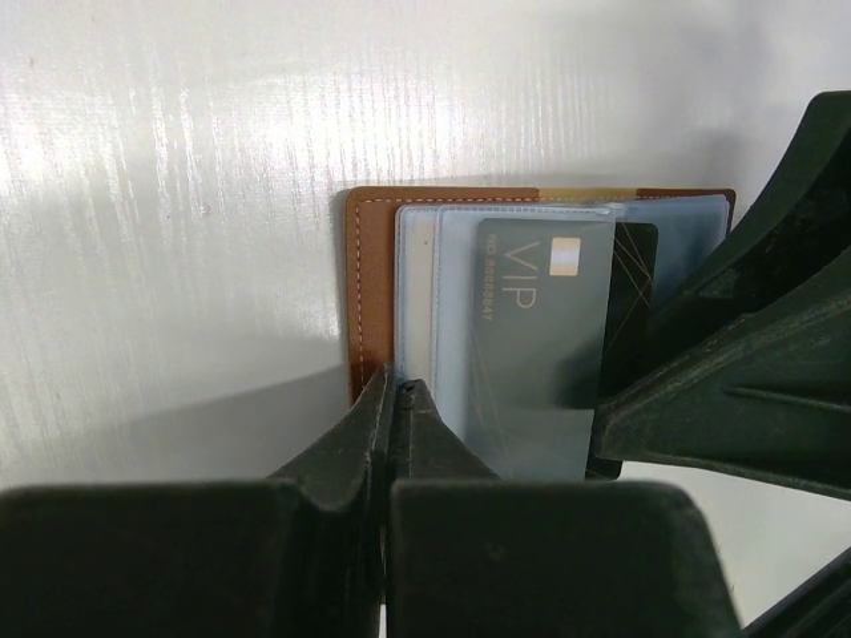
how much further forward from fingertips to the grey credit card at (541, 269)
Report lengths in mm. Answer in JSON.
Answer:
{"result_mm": 23}
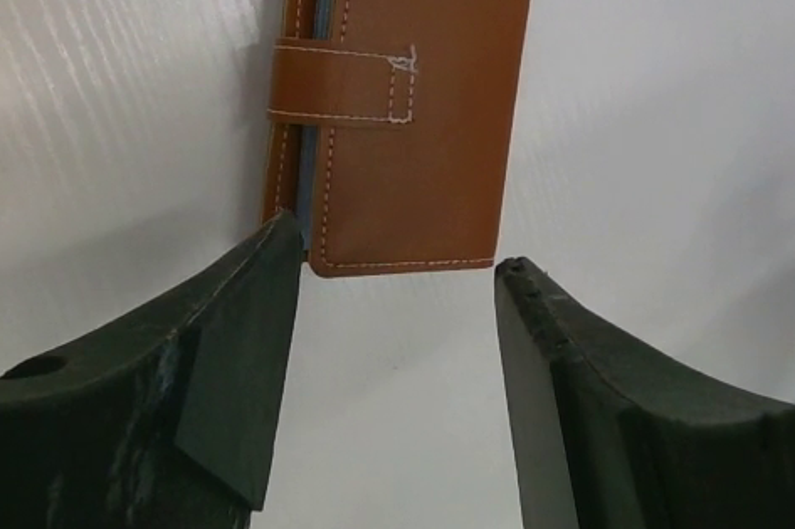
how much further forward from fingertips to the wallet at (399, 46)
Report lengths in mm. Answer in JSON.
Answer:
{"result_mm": 61}
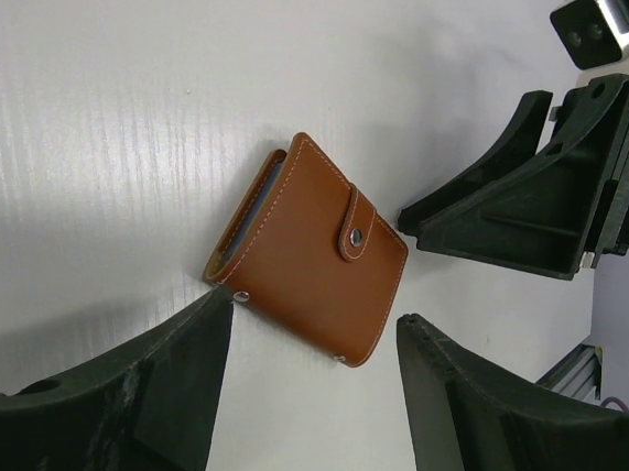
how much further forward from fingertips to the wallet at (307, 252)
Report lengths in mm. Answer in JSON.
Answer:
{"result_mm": 49}
